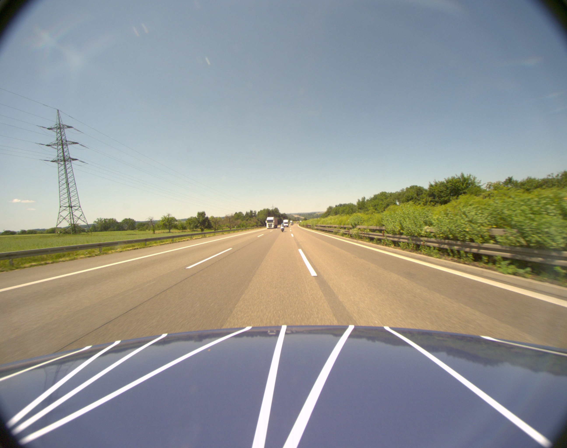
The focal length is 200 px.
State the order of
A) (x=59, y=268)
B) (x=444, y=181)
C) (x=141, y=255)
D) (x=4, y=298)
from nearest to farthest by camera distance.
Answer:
(x=4, y=298), (x=59, y=268), (x=141, y=255), (x=444, y=181)

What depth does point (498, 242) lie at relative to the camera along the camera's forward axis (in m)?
5.31

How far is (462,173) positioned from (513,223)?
147 feet

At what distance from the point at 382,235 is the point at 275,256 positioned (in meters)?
6.18

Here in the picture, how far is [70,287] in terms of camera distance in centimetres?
590

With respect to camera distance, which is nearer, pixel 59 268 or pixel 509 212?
pixel 509 212

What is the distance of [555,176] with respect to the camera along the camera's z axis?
2352 centimetres

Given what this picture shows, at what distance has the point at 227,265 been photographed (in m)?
8.21

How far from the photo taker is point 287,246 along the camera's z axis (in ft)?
47.0

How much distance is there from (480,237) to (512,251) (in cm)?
83

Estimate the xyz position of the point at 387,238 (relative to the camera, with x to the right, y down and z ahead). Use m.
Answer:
(5.68, 0.65, 10.99)

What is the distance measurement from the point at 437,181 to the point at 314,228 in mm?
29499

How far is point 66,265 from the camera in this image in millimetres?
9707

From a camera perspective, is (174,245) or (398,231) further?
(174,245)

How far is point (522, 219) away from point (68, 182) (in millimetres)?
94321

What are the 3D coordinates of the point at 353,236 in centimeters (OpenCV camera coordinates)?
(559, 85, 1623)

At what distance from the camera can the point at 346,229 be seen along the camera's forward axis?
1813 centimetres

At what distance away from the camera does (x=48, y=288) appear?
5.87 metres

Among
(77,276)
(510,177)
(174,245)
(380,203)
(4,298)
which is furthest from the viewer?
(380,203)

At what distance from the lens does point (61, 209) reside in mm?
62563

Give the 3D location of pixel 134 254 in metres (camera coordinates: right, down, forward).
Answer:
(-9.57, 1.82, 12.69)

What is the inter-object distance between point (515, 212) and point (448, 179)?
45803 mm

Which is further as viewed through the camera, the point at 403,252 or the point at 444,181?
the point at 444,181
